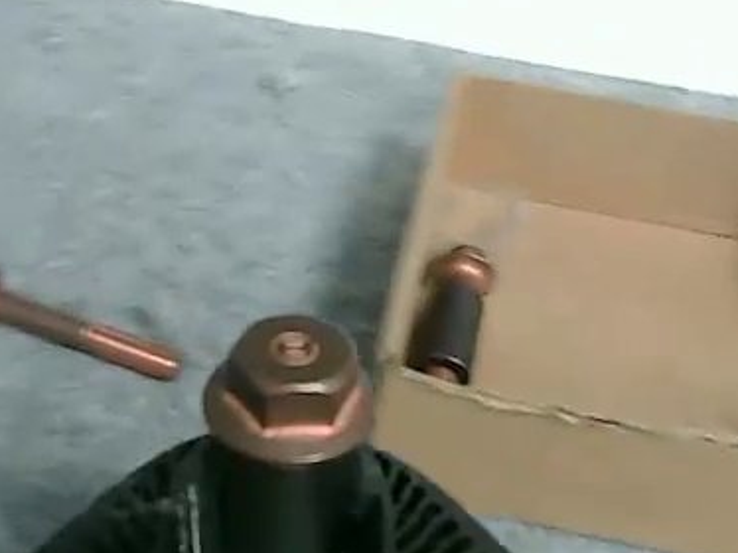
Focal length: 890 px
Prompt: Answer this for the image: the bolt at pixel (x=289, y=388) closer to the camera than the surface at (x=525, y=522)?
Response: yes

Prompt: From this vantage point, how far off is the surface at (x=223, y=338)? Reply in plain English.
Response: Roughly 27.8 cm from the viewpoint.

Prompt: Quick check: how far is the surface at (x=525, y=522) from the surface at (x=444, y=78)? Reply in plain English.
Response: Just about 25.2 cm.

